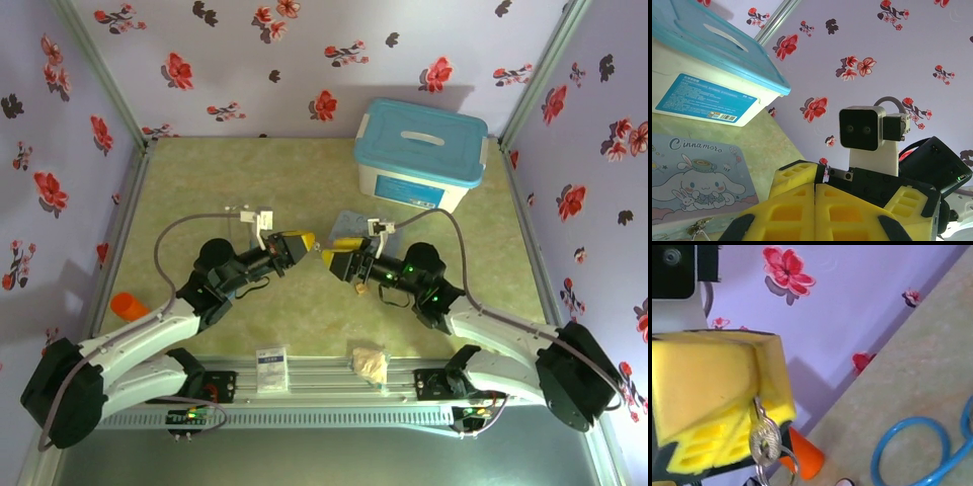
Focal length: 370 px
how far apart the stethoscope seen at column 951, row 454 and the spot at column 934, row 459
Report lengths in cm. 2 cm
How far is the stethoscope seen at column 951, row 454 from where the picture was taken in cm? 40 cm
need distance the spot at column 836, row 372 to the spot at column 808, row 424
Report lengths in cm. 12 cm
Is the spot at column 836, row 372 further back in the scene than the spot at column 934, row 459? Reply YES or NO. YES
